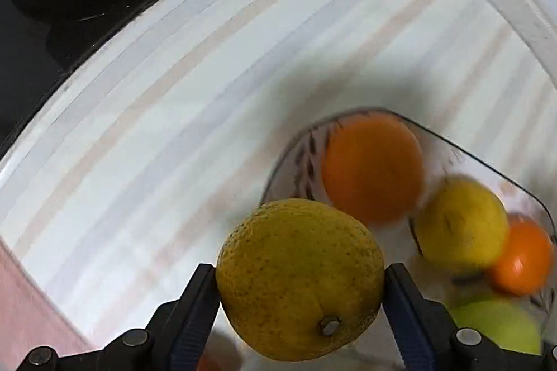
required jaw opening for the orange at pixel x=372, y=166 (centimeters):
5.9
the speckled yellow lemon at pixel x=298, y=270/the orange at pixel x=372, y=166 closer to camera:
speckled yellow lemon
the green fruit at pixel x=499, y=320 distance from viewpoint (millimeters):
125
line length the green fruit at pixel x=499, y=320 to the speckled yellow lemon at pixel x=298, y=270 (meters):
0.102
